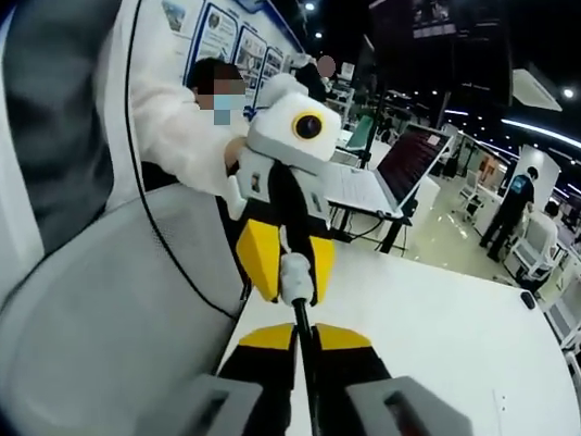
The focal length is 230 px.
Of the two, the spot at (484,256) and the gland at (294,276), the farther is the spot at (484,256).
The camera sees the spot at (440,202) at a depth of 4.19 metres.
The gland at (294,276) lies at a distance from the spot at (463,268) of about 2.91 metres.
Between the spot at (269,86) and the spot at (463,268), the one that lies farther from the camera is the spot at (463,268).
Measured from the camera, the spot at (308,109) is 0.18 metres away.
